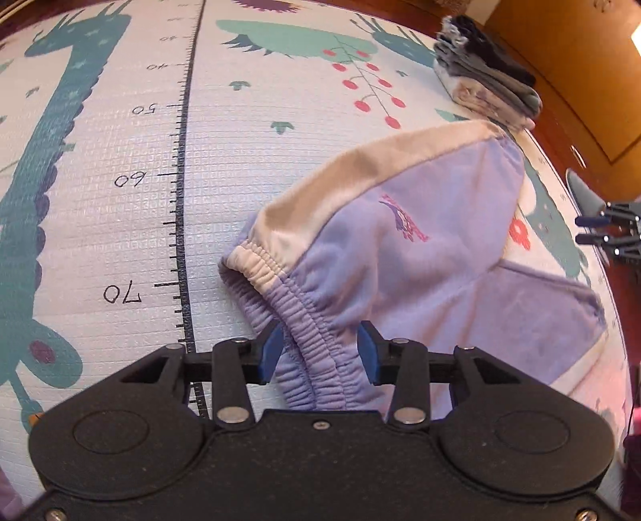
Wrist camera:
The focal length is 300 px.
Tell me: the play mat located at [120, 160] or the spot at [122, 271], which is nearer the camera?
spot at [122, 271]
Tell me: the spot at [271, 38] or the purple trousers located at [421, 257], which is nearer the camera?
purple trousers located at [421, 257]
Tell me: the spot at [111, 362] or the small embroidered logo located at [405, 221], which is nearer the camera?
spot at [111, 362]
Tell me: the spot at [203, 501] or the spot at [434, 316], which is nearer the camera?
spot at [203, 501]
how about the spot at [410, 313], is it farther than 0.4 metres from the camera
nope
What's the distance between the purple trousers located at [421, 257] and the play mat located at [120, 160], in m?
0.284
